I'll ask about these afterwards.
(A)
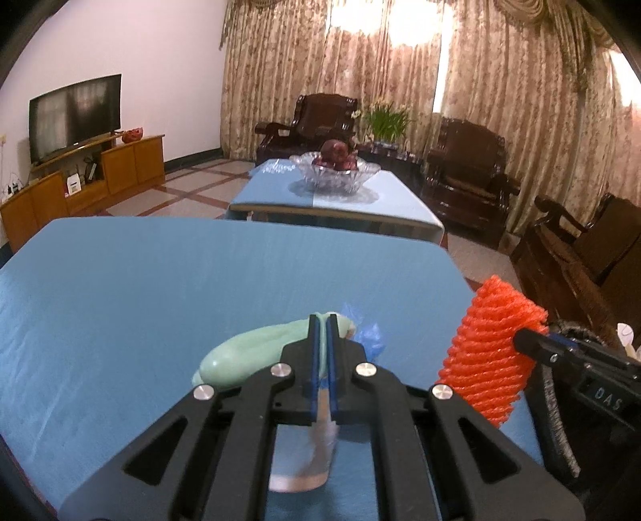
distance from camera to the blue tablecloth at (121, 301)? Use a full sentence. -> In camera coordinates, the blue tablecloth at (121, 301) has a depth of 27.1cm.
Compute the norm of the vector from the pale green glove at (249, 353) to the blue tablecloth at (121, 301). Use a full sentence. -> The pale green glove at (249, 353) and the blue tablecloth at (121, 301) are 32.2cm apart.
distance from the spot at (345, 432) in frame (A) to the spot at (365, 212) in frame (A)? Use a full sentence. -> The spot at (345, 432) in frame (A) and the spot at (365, 212) in frame (A) sit about 51.3cm from each other.
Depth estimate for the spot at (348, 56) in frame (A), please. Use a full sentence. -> The spot at (348, 56) in frame (A) sits 205.6cm from the camera.
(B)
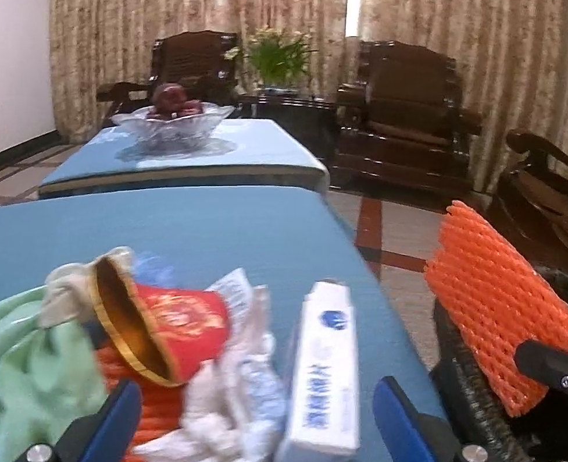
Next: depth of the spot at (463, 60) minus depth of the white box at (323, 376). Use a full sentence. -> In this image, the spot at (463, 60) is behind the white box at (323, 376) by roughly 206.1cm.
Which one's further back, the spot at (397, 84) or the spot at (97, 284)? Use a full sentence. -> Measured from the camera, the farther of the spot at (397, 84) and the spot at (97, 284) is the spot at (397, 84).
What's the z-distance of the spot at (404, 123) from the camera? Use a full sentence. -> The image puts the spot at (404, 123) at a depth of 229.1cm.
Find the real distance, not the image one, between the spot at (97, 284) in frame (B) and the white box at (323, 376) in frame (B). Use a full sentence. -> The distance of the spot at (97, 284) in frame (B) from the white box at (323, 376) in frame (B) is about 14.0cm.
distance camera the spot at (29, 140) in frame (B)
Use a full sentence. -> Measured from the camera, the spot at (29, 140) in frame (B) is 297.1cm away.
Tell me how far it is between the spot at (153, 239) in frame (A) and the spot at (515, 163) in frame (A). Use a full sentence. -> The estimated distance from the spot at (515, 163) in frame (A) to the spot at (153, 239) in frame (A) is 294.9cm.
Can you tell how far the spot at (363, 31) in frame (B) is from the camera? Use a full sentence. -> Looking through the camera, the spot at (363, 31) in frame (B) is about 235.7cm away.
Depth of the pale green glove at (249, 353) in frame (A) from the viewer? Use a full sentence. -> The distance from the camera to the pale green glove at (249, 353) in frame (A) is 9.3cm.
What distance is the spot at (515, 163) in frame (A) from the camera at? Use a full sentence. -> Measured from the camera, the spot at (515, 163) in frame (A) is 184.8cm away.
